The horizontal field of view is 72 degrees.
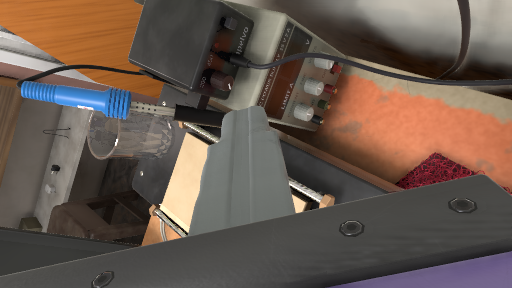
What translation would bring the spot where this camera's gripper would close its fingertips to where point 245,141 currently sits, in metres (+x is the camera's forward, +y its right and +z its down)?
(-0.042, 0.000, 0.007)

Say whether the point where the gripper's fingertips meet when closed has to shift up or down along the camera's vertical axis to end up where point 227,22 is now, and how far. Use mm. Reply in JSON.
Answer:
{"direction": "up", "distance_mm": 94}

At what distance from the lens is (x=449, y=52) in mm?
475

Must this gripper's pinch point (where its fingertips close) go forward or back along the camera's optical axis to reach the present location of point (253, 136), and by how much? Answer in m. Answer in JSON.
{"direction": "back", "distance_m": 0.042}

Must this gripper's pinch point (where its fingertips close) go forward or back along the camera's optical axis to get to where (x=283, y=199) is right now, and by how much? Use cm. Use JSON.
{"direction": "back", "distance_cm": 8.6}

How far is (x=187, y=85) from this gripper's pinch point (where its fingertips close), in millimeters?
139

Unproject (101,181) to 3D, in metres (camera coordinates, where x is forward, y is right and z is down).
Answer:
(2.111, -0.919, 0.223)

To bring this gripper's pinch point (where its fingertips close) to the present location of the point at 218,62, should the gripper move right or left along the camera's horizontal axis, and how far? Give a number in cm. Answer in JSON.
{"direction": "left", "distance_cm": 2.9}

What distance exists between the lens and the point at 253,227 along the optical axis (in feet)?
0.25

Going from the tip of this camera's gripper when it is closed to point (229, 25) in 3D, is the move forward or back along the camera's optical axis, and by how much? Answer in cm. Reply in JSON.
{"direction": "forward", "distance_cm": 11.0}

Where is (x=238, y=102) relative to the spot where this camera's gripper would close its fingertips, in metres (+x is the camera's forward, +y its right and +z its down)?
(0.150, -0.013, -0.032)

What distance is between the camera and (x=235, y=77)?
33.6cm

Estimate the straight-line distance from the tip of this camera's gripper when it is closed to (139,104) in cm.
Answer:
15.8

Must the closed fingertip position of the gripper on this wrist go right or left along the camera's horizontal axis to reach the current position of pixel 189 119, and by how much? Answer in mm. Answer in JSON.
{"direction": "left", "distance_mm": 56}

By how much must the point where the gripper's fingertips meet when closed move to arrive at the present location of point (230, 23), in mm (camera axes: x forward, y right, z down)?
(110, -17, -93)

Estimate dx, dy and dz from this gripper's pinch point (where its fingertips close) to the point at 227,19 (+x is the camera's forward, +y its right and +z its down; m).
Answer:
(0.111, -0.020, -0.097)

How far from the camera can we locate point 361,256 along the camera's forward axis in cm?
6.1
